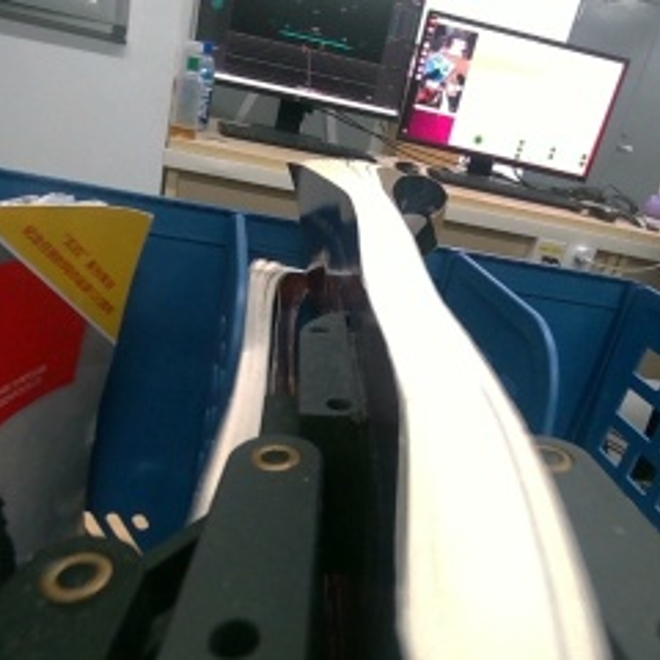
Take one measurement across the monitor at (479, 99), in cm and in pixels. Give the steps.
Physical size: about 60.3 cm
Endpoints: (413, 82), (602, 131)
Size in pixels = sqrt((602 - 413)^2 + (131 - 82)^2) = 195 px
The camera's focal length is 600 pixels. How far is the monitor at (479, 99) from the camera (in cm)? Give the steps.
Depth = focal length * physical size / size in pixels = 600 * 60.3 / 195 = 185.5 cm
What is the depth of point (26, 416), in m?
0.18
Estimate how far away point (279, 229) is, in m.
0.21
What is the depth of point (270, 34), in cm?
163.5
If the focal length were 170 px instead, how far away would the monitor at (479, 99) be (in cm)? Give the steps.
Depth = focal length * physical size / size in pixels = 170 * 60.3 / 195 = 52.6 cm
